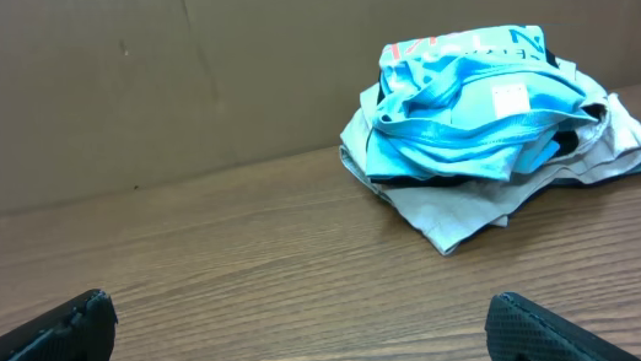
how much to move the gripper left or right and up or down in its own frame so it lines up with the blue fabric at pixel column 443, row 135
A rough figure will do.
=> 0.12 m right, 0.05 m down
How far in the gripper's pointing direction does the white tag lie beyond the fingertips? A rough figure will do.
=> 0.25 m
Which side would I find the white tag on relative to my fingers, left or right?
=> Right
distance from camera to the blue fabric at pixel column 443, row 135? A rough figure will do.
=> 0.34 m
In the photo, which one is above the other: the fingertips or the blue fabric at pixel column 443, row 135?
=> The blue fabric at pixel column 443, row 135
